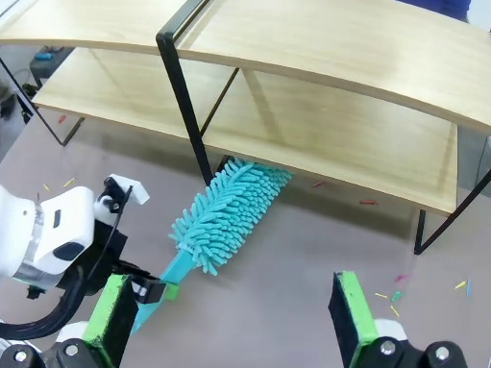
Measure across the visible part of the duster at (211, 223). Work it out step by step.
Physical size: about 9.5 cm
Edge pixels: (191, 206), (240, 247)
Size in the image = sqrt((240 - 191)^2 + (247 - 206)^2) = 64 px
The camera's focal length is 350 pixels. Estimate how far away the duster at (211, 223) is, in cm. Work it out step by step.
Depth = focal length * physical size / size in the image = 350 * 9.5 / 64 = 52.0 cm
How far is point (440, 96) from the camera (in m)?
0.298
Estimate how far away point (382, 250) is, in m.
0.565
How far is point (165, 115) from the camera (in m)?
0.565
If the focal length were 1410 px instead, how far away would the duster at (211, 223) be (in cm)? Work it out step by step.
Depth = focal length * physical size / size in the image = 1410 * 9.5 / 64 = 209.3 cm
